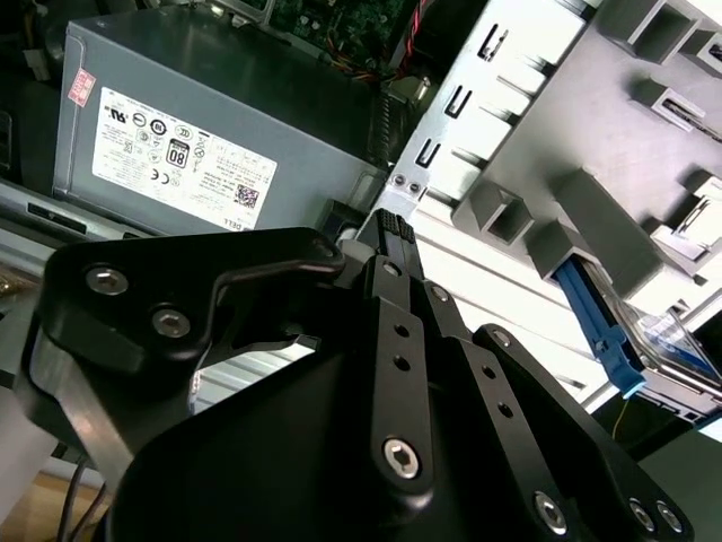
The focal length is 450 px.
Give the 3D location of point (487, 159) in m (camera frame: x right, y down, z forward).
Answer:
(0.101, -0.086, 0.352)

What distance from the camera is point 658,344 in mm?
287

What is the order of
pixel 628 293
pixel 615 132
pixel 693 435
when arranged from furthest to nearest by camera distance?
pixel 693 435 → pixel 615 132 → pixel 628 293

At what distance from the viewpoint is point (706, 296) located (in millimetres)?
413

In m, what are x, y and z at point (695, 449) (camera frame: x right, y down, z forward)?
(1.210, 0.652, 1.591)

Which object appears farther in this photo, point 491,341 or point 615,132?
point 615,132

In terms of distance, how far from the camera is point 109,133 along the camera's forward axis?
19.3cm

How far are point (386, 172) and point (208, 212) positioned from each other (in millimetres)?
87

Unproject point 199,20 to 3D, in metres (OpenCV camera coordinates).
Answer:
(-0.089, -0.138, 0.246)

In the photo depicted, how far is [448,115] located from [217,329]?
0.391ft

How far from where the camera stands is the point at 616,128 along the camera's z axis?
32.8 centimetres

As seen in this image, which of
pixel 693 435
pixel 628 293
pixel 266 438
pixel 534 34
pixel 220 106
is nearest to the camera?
pixel 266 438

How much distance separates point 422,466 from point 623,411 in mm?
1878

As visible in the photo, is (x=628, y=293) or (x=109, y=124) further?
(x=628, y=293)

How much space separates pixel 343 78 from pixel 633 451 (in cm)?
203.8

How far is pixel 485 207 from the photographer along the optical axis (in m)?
0.346

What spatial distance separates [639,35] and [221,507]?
35.3 centimetres

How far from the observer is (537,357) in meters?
0.464

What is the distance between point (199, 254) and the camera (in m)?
0.091

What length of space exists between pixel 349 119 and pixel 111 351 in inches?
7.42

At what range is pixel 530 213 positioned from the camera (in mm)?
370

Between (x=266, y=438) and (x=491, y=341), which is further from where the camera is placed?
(x=491, y=341)

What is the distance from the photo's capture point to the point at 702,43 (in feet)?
0.907
